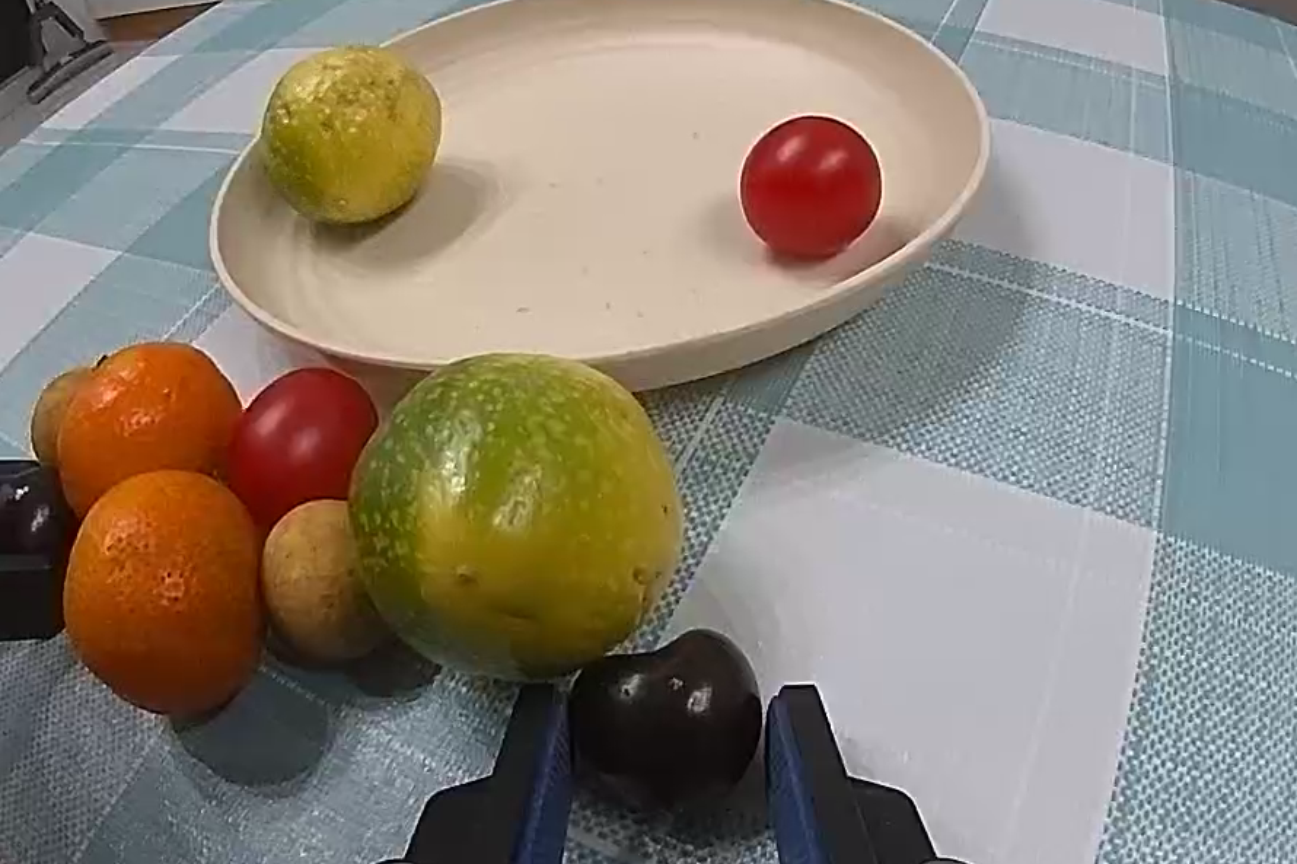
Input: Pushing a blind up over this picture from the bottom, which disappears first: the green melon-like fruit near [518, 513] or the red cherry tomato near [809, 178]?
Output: The green melon-like fruit.
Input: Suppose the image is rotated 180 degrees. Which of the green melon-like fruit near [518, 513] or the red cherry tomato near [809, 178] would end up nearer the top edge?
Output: The green melon-like fruit.
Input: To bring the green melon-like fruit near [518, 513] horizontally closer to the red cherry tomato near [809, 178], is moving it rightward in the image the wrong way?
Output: No.
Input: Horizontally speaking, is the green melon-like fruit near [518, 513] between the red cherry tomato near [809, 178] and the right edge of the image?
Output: No.
